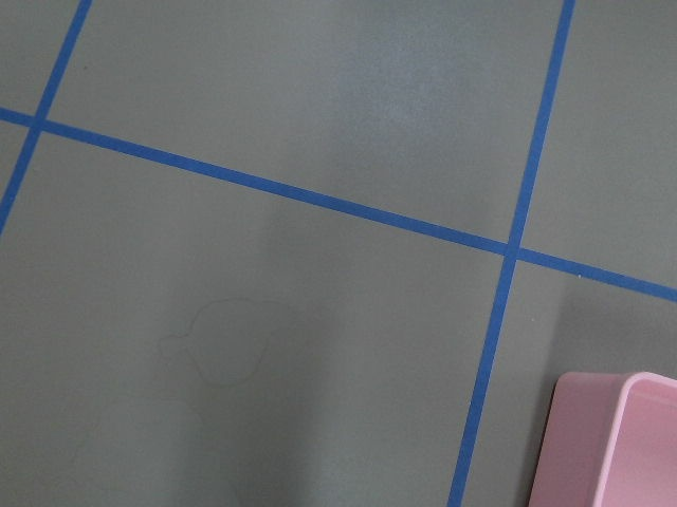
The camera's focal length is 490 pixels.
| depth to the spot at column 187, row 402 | 37.4 centimetres. |
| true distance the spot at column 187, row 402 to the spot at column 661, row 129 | 44.3 centimetres. |
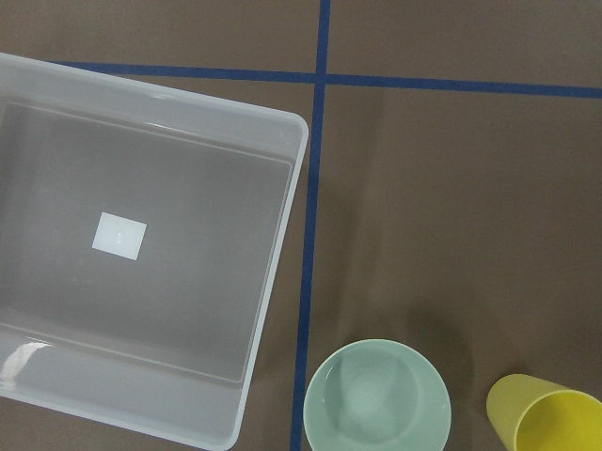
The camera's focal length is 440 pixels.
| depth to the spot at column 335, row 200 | 40.9 centimetres. |
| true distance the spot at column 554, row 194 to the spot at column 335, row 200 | 20.1 centimetres. |
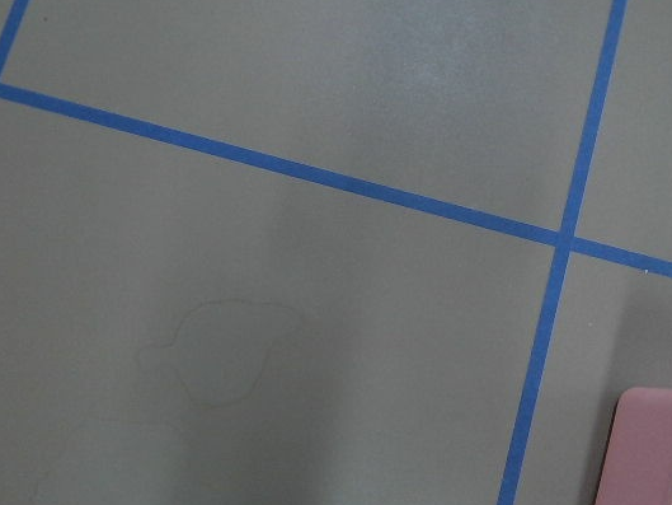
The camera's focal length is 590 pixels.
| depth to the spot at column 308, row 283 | 38.4 centimetres. |
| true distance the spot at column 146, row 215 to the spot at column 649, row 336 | 33.7 centimetres. |
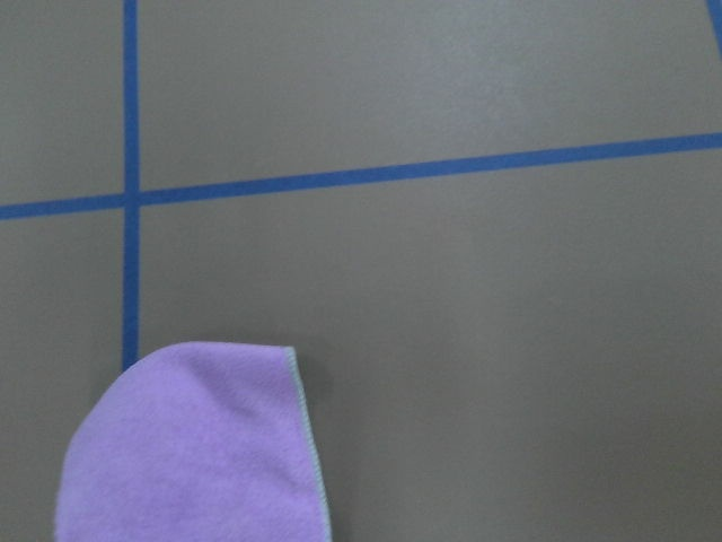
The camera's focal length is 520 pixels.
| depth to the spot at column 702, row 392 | 29.1 centimetres. |
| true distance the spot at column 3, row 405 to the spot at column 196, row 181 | 17.9 centimetres. |
